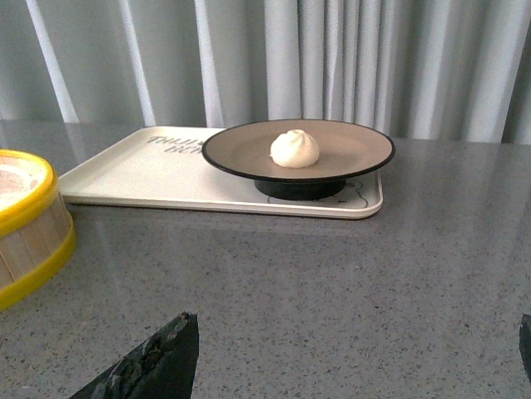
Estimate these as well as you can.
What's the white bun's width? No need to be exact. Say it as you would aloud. six centimetres
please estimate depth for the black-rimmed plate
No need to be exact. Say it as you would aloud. fifty-two centimetres
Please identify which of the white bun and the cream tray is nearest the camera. the white bun
